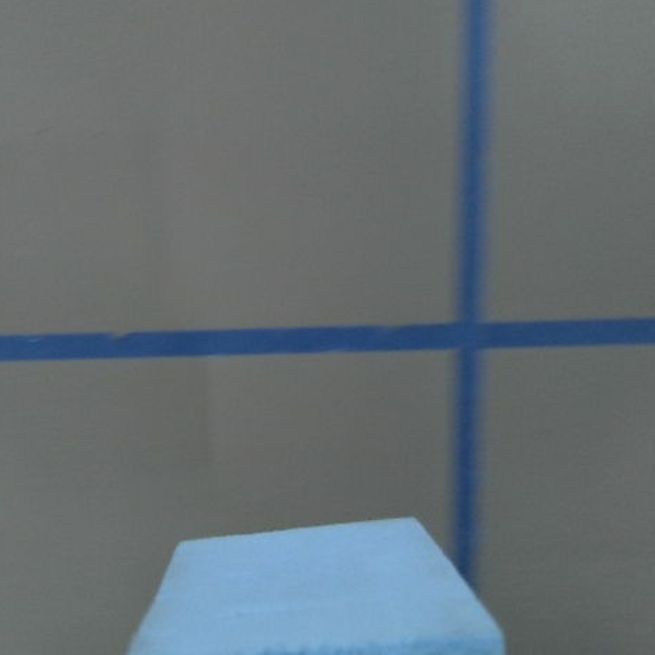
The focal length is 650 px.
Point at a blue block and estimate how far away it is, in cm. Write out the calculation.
Location: (368, 588)
Edges: (160, 586), (467, 586)
Size in pixels = 467 - 160 = 307 px
Physical size ≈ 6.5 cm
Depth = focal length · physical size / size in pixels = 650 · 6.5 / 307 = 13.8 cm
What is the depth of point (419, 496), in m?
0.254
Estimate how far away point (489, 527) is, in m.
0.254
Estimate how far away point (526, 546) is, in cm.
25.4
